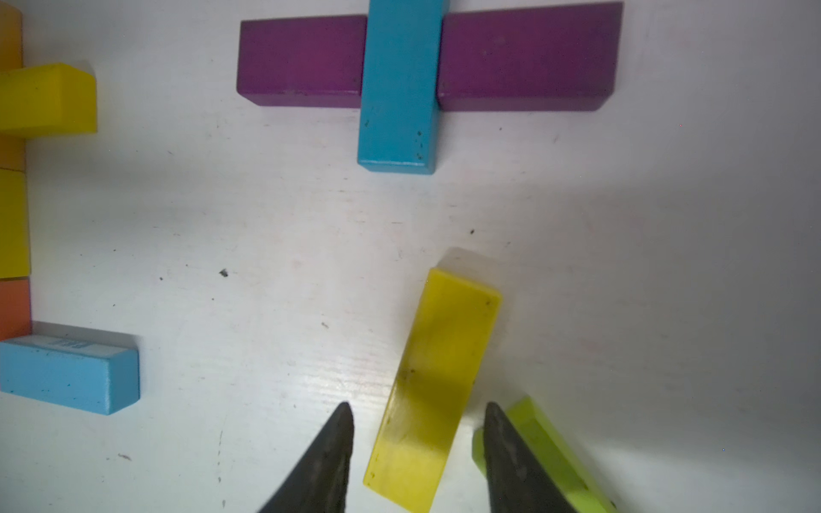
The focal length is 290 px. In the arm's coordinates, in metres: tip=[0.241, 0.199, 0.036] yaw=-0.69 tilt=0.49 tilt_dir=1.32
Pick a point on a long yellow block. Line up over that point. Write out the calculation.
Long yellow block: at (457, 320)
Going straight down, the gripper lands at: (423, 393)
Error right in the picture ~ 0.013 m
Error up in the picture ~ 0.027 m
Picture right, in the arm's axes = (cos(yaw), sin(yaw)) = (cos(-0.69), sin(-0.69)) = (0.771, -0.637)
Picture up, in the arm's axes = (-sin(yaw), cos(yaw)) = (0.637, 0.771)
Move = error right * picture right + error up * picture up = 0.013 * (0.771, -0.637) + 0.027 * (0.637, 0.771) = (0.027, 0.013) m
Goal = tip + move = (0.241, 0.199) + (0.027, 0.013) = (0.268, 0.212) m
Distance to move = sqrt(0.027**2 + 0.013**2) = 0.030 m
Already lined up (within 0.02 m)? 0.030 >= 0.02, so no
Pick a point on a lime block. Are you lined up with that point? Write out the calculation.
Lime block: at (546, 440)
Going straight down, the gripper lands at: (423, 393)
Error right in the picture ~ 0.044 m
Error up in the picture ~ -0.011 m
Picture right, in the arm's axes = (cos(yaw), sin(yaw)) = (cos(-0.69), sin(-0.69)) = (0.771, -0.637)
Picture up, in the arm's axes = (-sin(yaw), cos(yaw)) = (0.637, 0.771)
Move = error right * picture right + error up * picture up = 0.044 * (0.771, -0.637) + (-0.011) * (0.637, 0.771) = (0.027, -0.037) m
Goal = tip + move = (0.241, 0.199) + (0.027, -0.037) = (0.268, 0.162) m
Distance to move = sqrt(0.027**2 + (-0.037)**2) = 0.046 m
Lined up (within 0.02 m)? 0.046 >= 0.02, so no
